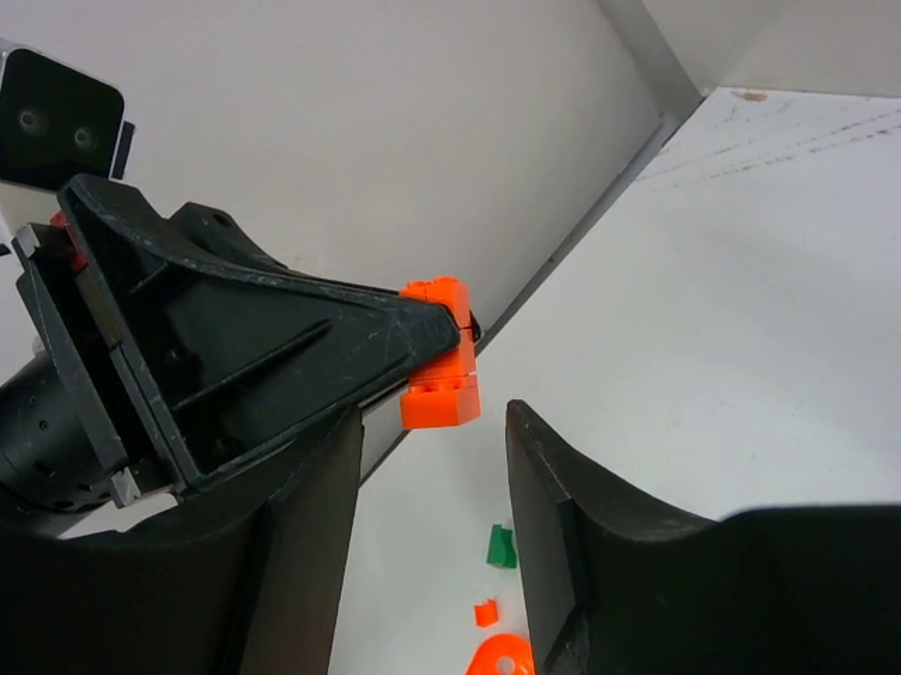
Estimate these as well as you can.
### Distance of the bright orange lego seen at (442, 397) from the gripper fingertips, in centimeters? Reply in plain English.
Measured at the fingertips, my distance to the bright orange lego seen at (442, 397) is 0.6 centimeters.

